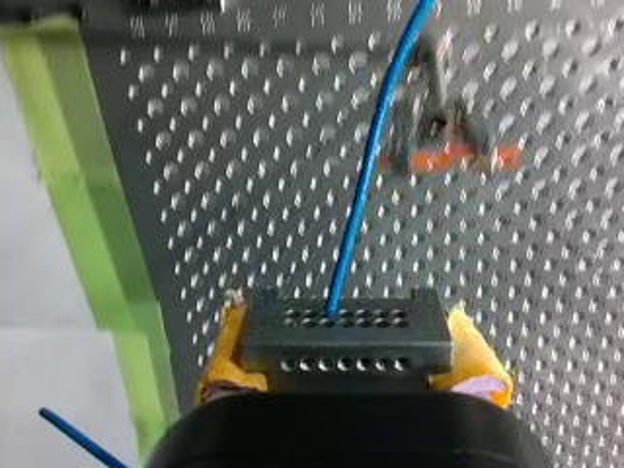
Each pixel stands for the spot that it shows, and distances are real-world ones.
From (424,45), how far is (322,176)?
0.093 m

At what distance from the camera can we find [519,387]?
404mm

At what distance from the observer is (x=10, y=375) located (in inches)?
18.74

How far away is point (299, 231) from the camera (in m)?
0.372

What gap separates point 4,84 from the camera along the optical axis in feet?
1.168

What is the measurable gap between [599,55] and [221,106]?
204 millimetres

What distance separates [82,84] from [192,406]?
24.9 cm

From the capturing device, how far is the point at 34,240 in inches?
15.97

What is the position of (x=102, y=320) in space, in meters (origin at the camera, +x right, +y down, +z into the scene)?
(-0.151, 0.063, 0.430)

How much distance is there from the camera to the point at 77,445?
1.657 ft

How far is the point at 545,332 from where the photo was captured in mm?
380

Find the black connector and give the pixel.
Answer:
(350,338)

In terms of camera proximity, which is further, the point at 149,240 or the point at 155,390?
the point at 155,390

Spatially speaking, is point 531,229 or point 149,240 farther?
point 149,240

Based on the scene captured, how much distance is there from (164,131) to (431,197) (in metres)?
0.164

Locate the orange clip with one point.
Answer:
[451,158]

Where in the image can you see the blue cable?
(363,186)

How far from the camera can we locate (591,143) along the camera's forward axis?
31.9 centimetres

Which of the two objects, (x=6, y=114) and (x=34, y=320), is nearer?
(x=6, y=114)

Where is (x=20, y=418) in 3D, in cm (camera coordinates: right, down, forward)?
(-24.5, 15.5, 50.2)
